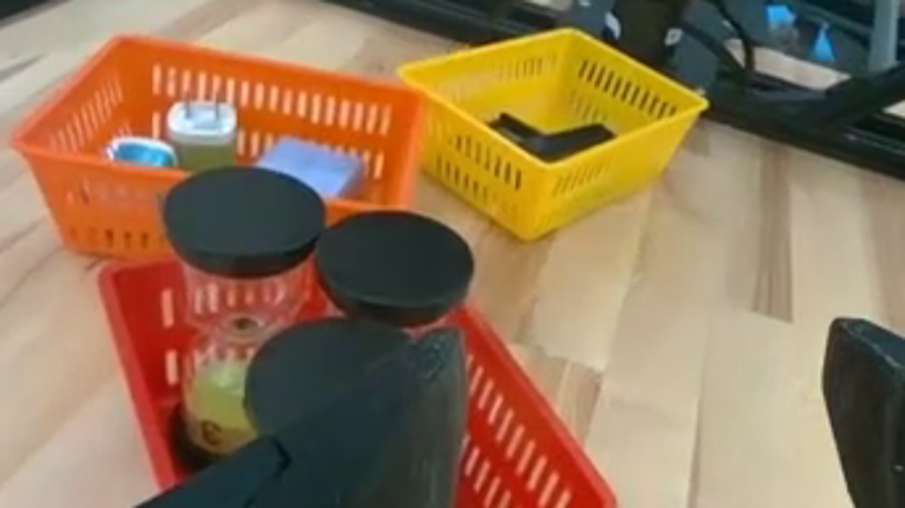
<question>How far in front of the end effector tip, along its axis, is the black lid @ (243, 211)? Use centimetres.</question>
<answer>Still 13.5 centimetres.</answer>
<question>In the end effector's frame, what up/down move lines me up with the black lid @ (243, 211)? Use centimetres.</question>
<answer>It's 3.1 centimetres down.</answer>
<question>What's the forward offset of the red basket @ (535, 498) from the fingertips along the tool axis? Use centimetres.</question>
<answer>12.7 centimetres forward.</answer>
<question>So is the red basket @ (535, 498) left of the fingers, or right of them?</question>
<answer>From what I can see, left.</answer>
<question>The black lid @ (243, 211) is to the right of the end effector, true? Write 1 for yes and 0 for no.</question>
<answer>0</answer>
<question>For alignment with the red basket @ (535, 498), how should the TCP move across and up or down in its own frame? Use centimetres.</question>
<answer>Shift 2.5 centimetres left and 12.6 centimetres down.</answer>
